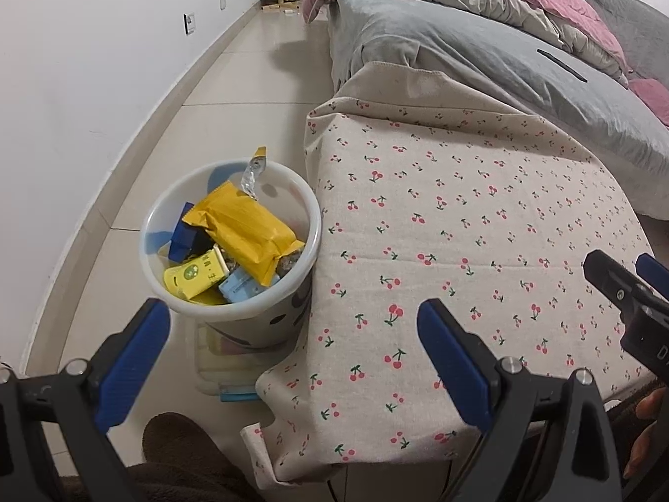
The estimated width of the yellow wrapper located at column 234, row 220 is 5.4 cm.
